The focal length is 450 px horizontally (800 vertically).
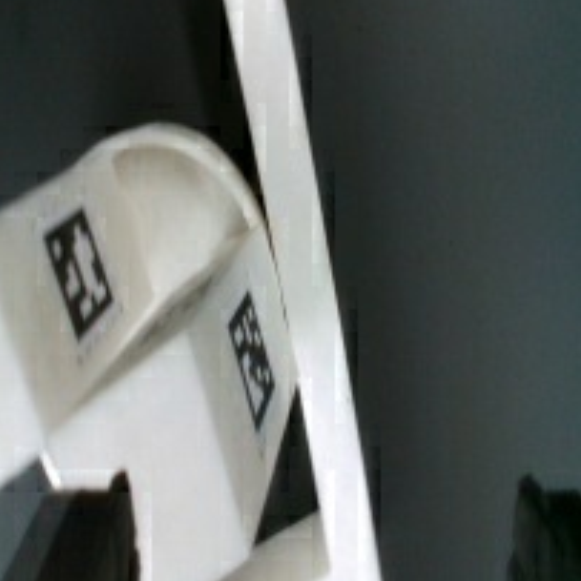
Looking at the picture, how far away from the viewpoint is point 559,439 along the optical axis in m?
0.233

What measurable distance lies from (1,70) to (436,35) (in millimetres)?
183

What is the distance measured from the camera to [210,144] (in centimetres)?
17.5

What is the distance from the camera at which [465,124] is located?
0.205 meters

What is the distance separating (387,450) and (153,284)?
0.120 m

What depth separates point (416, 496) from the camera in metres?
0.229

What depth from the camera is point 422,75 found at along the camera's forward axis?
20.0 centimetres

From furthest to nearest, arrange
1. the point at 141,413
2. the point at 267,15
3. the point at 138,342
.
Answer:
the point at 267,15 → the point at 138,342 → the point at 141,413

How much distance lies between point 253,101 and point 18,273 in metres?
0.083

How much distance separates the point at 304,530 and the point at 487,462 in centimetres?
9.6

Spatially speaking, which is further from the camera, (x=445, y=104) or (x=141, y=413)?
(x=445, y=104)

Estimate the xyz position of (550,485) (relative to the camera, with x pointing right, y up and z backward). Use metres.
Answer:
(0.136, -0.057, -0.236)

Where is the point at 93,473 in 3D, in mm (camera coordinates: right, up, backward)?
(-45, -24, -105)

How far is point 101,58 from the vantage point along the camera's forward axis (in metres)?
0.187

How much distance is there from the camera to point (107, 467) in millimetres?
105

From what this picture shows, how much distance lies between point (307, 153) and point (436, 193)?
2.86 inches

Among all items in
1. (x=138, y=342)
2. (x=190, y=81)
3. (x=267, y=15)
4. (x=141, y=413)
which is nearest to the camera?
(x=141, y=413)

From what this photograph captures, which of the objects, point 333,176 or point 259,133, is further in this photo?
point 333,176

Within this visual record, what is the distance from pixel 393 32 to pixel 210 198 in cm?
8.9

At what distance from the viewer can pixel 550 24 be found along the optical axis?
7.98 inches

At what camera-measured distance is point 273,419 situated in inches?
5.44

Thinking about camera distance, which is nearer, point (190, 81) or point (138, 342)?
point (138, 342)

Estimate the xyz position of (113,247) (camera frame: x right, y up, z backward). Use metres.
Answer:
(-0.061, 0.008, -0.156)
